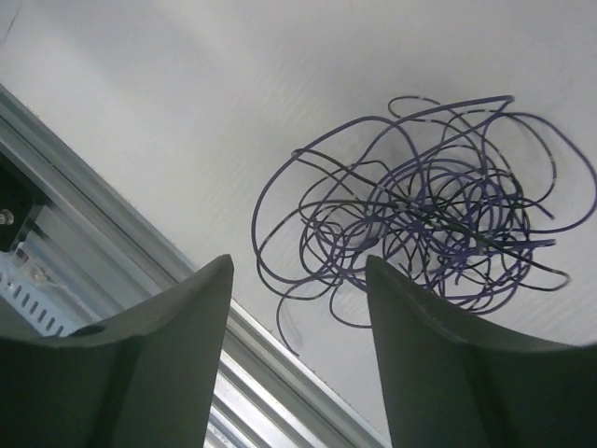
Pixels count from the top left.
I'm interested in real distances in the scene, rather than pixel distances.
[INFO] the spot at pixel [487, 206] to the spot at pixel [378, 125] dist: 8.7 cm
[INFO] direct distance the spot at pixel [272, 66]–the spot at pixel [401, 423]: 22.3 cm
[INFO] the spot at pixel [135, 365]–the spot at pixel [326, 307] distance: 21.1 cm
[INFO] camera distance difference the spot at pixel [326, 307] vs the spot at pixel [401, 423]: 16.6 cm
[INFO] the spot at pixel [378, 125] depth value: 24.0 cm
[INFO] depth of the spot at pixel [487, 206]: 23.2 cm
